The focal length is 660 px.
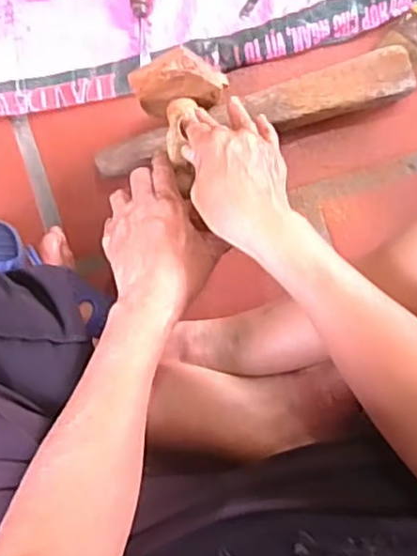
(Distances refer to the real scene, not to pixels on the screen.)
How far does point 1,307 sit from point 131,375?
0.11m

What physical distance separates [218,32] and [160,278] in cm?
32.5

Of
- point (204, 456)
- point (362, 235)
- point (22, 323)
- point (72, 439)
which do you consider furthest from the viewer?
point (362, 235)

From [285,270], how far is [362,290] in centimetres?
5.9

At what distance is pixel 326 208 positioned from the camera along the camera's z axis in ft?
2.26

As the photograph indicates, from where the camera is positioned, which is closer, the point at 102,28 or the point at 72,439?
the point at 72,439

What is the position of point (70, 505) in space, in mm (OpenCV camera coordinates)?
(-91, 152, 440)

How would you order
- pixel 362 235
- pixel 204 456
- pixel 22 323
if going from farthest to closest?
pixel 362 235
pixel 204 456
pixel 22 323

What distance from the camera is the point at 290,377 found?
0.59 m

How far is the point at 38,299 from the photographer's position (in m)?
0.53

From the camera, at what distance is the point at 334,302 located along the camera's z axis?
473 mm

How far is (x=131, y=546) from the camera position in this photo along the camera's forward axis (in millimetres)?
479

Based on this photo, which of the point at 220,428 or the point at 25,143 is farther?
the point at 25,143

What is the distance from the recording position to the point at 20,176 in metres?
0.70

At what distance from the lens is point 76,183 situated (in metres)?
0.70

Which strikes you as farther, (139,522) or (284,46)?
(284,46)

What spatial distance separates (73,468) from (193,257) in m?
0.19

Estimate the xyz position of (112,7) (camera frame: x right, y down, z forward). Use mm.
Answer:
(-100, -283, 720)

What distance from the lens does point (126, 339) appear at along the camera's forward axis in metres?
0.50

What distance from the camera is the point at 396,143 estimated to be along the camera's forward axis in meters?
0.70

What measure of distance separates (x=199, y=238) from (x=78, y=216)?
18.9cm

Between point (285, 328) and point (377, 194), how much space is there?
19.9 cm

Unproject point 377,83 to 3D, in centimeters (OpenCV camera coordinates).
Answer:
(17.1, -19.6, 66.9)
